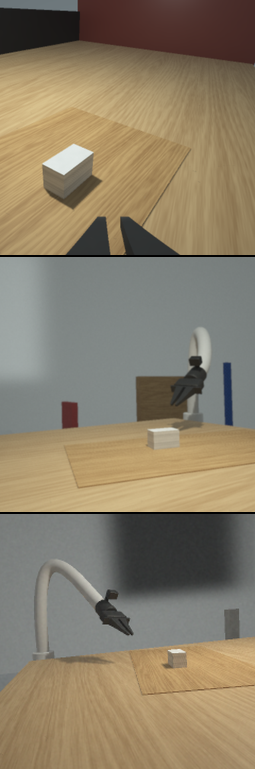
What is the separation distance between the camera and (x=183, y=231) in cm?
26.7

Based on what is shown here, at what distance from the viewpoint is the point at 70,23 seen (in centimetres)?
153.4

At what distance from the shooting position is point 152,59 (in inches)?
50.44

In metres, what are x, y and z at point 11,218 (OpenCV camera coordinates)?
(-0.135, 0.105, 0.237)

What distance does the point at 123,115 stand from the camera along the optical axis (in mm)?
548

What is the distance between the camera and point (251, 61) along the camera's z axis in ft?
4.870

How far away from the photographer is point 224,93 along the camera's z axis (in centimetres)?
83.6

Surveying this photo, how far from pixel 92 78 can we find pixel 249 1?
108.5 centimetres

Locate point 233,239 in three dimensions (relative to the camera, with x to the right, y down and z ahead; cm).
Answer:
(12.1, 13.1, 27.1)

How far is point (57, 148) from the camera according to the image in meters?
0.378

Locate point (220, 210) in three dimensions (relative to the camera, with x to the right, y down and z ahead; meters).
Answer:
(0.121, 0.112, 0.310)

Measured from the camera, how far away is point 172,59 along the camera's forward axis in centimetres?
134.5

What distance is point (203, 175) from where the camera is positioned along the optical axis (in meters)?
0.377
